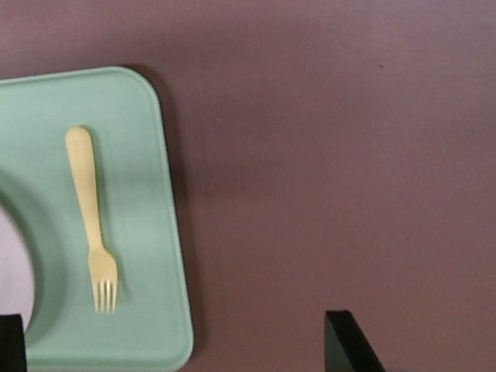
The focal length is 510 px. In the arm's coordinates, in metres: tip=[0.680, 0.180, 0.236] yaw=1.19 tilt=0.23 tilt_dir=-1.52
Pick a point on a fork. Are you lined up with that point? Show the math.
Fork: pixel (78, 139)
Going straight down, the gripper lands at: (256, 146)
Offset right in the image ≈ -0.144 m
Offset up in the image ≈ 0.004 m
Image right, in the arm's axes = (cos(yaw), sin(yaw)) = (cos(1.19), sin(1.19)) = (0.372, 0.928)
Image up, in the arm's axes = (-sin(yaw), cos(yaw)) = (-0.928, 0.372)
Move = offset right × image right + offset up × image up = -0.144 × (0.372, 0.928) + 0.004 × (-0.928, 0.372) = (-0.057, -0.132) m
Goal = tip + move = (0.680, 0.180) + (-0.057, -0.132) = (0.623, 0.048) m
Distance to move = √((-0.057)² + (-0.132)²) = 0.144 m
Lined up (within 0.02 m)? 0.144 ≥ 0.02, so no
